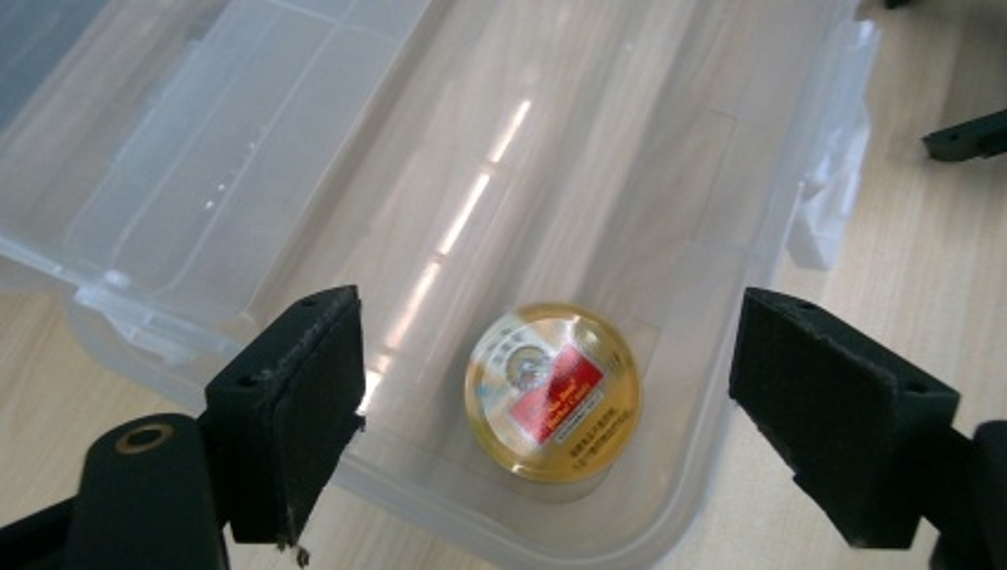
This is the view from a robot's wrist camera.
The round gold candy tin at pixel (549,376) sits 0.223 meters from the camera.
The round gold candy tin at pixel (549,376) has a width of 0.075 meters.
